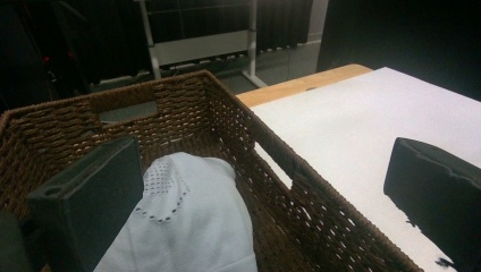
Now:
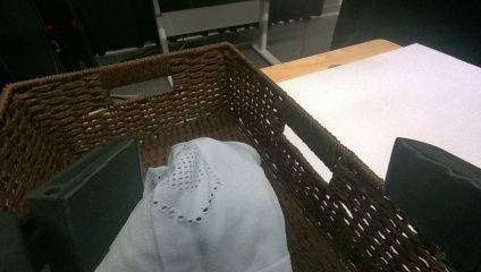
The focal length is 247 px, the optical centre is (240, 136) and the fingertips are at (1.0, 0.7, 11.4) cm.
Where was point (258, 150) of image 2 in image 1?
[235, 166]
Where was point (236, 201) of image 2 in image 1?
[203, 204]
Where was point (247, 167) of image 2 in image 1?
[216, 177]
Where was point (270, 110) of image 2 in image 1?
[242, 128]
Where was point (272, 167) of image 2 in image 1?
[249, 181]
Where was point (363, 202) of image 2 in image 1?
[316, 204]
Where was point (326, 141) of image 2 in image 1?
[284, 152]
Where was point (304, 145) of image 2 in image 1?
[270, 158]
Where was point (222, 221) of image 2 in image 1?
[189, 221]
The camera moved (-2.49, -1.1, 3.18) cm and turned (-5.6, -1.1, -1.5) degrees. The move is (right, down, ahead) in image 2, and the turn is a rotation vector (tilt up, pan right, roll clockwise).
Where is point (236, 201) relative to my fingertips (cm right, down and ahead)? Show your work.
Same point in image 1: (203, 204)
Lens distortion: small
With the camera's turn undone = (203, 204) rotated by (5.6, 1.1, 1.5) degrees = (207, 178)
Disparity in x = 207 - 236 = -29 px
Pixels from centre = 207 - 240 = -33 px
Depth = (focal length · move right - pixels from centre · move ahead) / disparity = (247 · (-2.49) - (-33) · 3.18) / (-29) = (-615.03 - (-104.94)) / (-29) = -510.09 / (-29) = 17.6 cm
Right of the camera = (x - centre x) · depth / focal length = (236 - 240) · 17.6 / 247 = -0.3 cm
Down from the camera = (y - centre y) · depth / focal length = (201 - 136) · 17.6 / 247 = 4.6 cm
Offset = (right, down, depth) - fingertips = (-0.3, 4.6, 17.6) - (1.0, 0.7, 11.4) = (-1.3, 3.9, 6.2) cm
Between the fingers? no
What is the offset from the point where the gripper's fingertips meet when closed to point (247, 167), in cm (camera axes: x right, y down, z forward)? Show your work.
Same point in image 1: (216, 177)
Lens distortion: small
With the camera's turn undone = (216, 177) rotated by (5.6, 1.1, 1.5) degrees = (220, 152)
Disparity in x = 220 - 247 = -27 px
Pixels from centre = 220 - 240 = -20 px
Depth = (focal length · move right - pixels from centre · move ahead) / disparity = (247 · (-2.49) - (-20) · 3.18) / (-27) = (-615.03 - (-63.6)) / (-27) = -551.43 / (-27) = 20.4 cm
Right of the camera = (x - centre x) · depth / focal length = (247 - 240) · 20.4 / 247 = 0.6 cm
Down from the camera = (y - centre y) · depth / focal length = (167 - 136) · 20.4 / 247 = 2.6 cm
Offset = (right, down, depth) - fingertips = (0.6, 2.6, 20.4) - (1.0, 0.7, 11.4) = (-0.4, 1.9, 9.0) cm
Between the fingers? no
